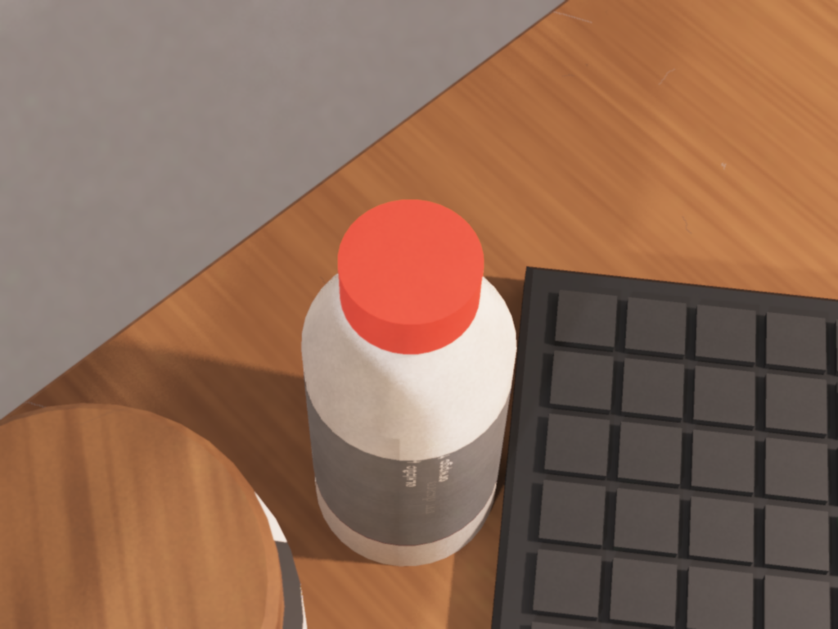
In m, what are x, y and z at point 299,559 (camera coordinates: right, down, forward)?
(-0.031, 0.064, 0.409)

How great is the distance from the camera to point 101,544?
270 mm

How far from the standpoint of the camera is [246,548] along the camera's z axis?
10.62 inches

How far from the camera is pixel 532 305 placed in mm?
431

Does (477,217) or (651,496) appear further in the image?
(477,217)

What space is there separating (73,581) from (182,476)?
26 mm

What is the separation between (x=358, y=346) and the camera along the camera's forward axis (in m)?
0.330

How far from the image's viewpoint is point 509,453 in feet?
1.350

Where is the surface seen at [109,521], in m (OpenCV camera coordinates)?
(-0.054, 0.036, 0.272)

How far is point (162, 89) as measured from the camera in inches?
53.11

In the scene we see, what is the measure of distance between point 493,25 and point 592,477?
1029 millimetres

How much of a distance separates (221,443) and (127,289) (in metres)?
0.848

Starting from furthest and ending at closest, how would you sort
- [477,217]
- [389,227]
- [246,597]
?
[477,217], [389,227], [246,597]

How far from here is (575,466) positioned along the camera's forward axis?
0.405 m

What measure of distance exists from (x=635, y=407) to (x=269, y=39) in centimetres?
101.8

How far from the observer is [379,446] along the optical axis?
34.5 cm

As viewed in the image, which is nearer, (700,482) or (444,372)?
(444,372)
